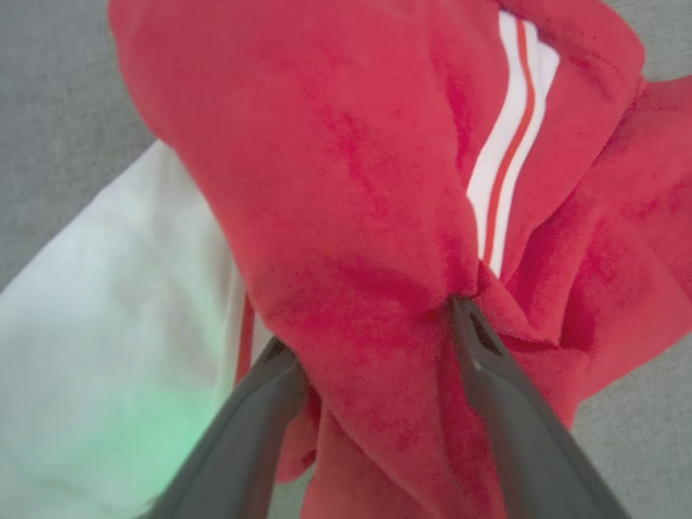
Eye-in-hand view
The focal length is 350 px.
- which of the spot at <532, 452> and the spot at <31, 108> does the camera see from farther away
- the spot at <31, 108>
- The spot at <59, 117> is how far from the spot at <44, 138>?
- 11mm
- what depth is the spot at <59, 117> at
- 164mm
